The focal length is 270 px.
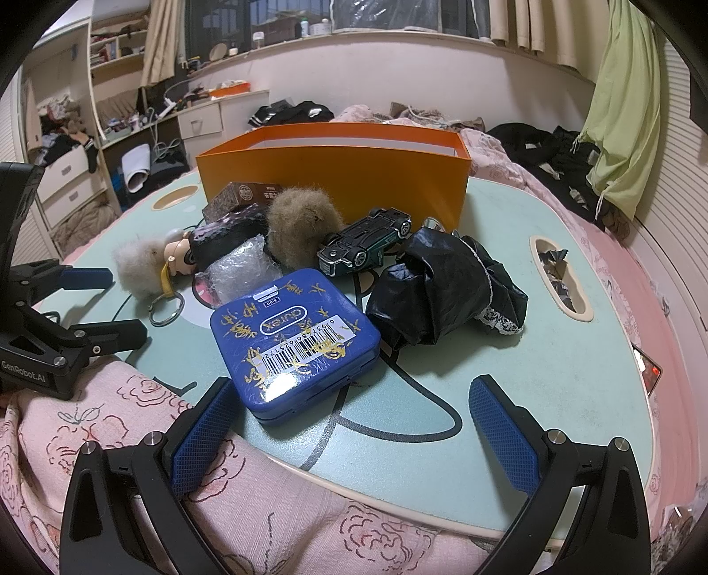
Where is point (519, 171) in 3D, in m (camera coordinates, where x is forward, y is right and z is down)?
(0.665, 0.513, -0.402)

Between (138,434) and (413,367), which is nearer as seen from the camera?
(138,434)

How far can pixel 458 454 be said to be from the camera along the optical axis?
9.2 cm

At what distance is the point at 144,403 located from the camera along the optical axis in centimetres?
8.5

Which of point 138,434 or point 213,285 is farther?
point 213,285

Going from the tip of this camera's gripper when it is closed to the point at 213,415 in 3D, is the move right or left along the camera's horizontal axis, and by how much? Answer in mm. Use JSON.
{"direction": "left", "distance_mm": 50}

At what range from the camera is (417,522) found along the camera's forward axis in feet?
0.24

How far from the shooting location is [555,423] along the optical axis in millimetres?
94

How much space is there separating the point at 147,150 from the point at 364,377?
200.0 cm

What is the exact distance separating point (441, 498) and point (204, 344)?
0.14m

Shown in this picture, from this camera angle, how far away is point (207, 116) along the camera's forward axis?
3.326ft

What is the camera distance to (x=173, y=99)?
1141 mm

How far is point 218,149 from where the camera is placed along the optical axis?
23.0 centimetres

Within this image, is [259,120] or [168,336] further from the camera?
[259,120]

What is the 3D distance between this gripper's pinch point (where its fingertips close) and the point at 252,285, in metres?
0.07

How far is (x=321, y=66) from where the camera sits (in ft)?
3.34

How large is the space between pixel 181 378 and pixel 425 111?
52.65 inches

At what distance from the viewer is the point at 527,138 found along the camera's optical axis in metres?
0.87

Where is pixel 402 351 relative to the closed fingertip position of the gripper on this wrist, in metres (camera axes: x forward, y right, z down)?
(0.000, 0.022, -0.012)

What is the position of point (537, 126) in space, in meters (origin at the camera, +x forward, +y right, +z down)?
(0.855, 0.849, -0.808)

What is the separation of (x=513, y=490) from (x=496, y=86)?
140.4 cm

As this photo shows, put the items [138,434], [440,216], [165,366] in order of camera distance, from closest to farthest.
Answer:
[138,434] < [165,366] < [440,216]

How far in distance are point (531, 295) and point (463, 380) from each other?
8.9 cm

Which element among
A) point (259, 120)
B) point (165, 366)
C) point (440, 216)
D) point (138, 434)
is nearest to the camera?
point (138, 434)

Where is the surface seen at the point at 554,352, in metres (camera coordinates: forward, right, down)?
(0.123, 0.113, 0.029)

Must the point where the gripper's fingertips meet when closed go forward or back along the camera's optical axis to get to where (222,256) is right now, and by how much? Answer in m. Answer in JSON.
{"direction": "forward", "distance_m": 0.021}

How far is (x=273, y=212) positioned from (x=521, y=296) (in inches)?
5.67
